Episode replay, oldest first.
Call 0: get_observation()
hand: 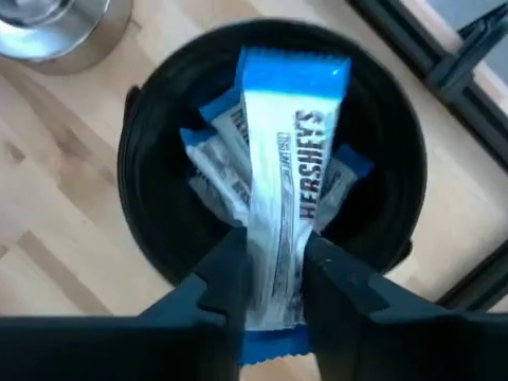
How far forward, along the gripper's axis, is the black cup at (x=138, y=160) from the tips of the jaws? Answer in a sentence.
The remaining forward travel before the fingers are even with the black cup at (x=138, y=160) is 8.0 cm.
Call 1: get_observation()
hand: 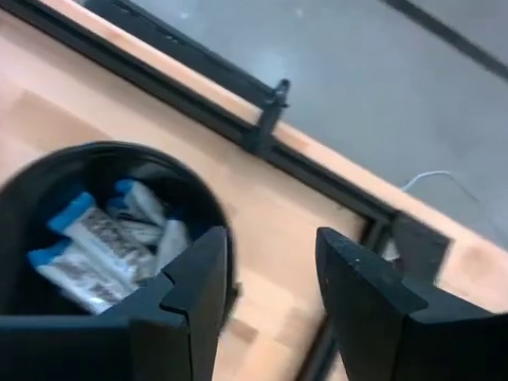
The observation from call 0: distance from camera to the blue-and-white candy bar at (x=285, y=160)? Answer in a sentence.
The distance between the camera and the blue-and-white candy bar at (x=285, y=160) comes out to 9.5 cm.
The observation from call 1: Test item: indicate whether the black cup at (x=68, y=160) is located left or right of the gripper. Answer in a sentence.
With respect to the fingers, the black cup at (x=68, y=160) is located on the left.
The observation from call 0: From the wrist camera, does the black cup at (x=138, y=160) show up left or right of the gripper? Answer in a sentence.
To grasp the black cup at (x=138, y=160), the jaws have to slide left.
